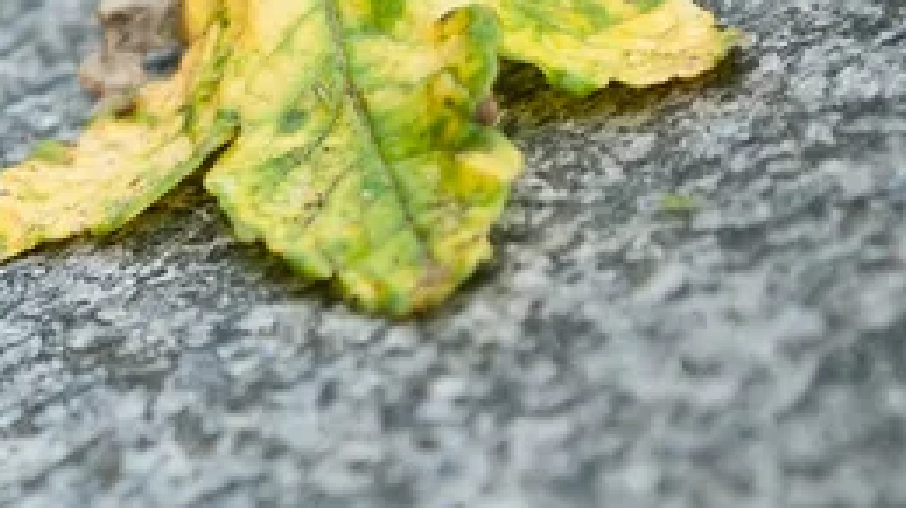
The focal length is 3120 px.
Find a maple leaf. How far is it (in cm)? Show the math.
Pixel: (337, 54)
Endpoints: (1, 173), (694, 5)
Apparent size = sqrt((694 - 1)^2 + (173 - 5)^2) = 713 px
Physical size ≈ 6.1 cm
Depth = focal length * physical size / apparent size = 3120 * 6.1 / 713 = 26.7 cm
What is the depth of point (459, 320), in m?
0.247
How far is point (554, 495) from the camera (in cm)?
23.2
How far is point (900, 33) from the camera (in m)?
0.259
